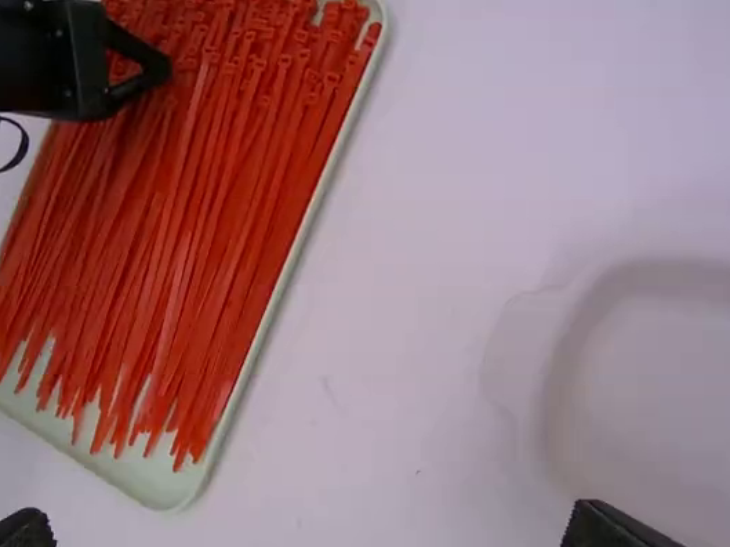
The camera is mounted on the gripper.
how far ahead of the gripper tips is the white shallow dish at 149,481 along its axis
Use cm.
21.9 centimetres.
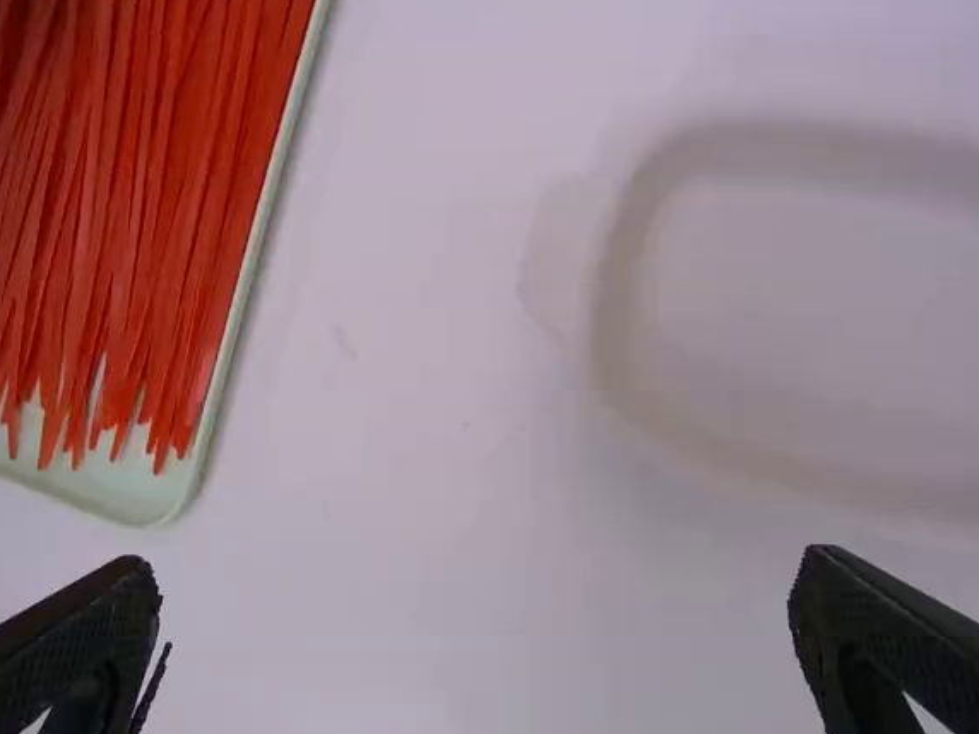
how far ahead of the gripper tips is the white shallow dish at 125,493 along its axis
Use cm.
20.3 centimetres.
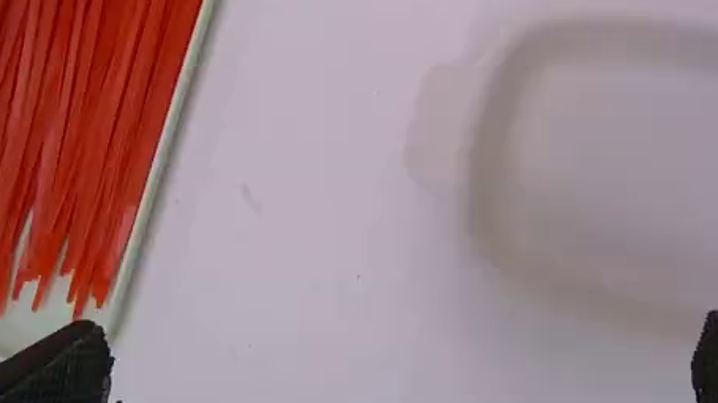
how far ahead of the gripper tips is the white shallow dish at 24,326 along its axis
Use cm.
19.0 centimetres.
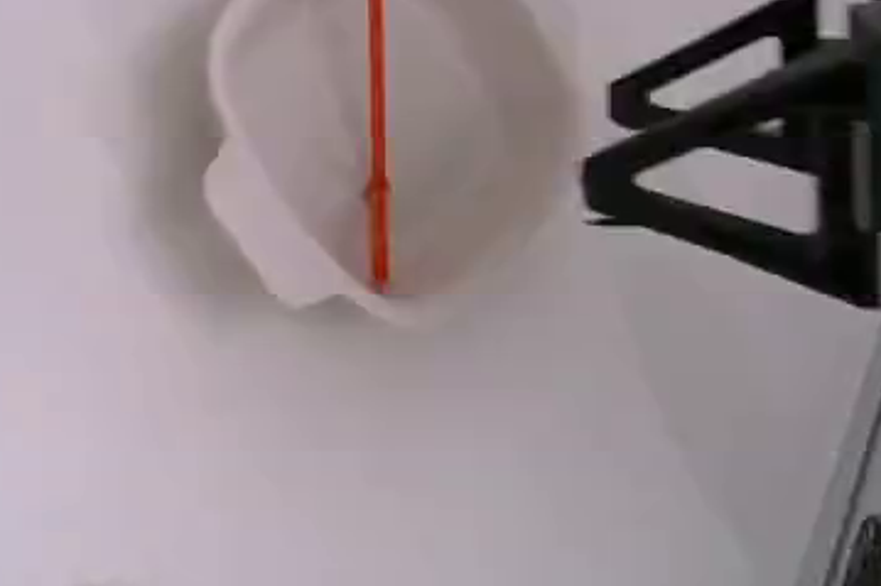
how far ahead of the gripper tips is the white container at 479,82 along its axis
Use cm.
37.5 centimetres.
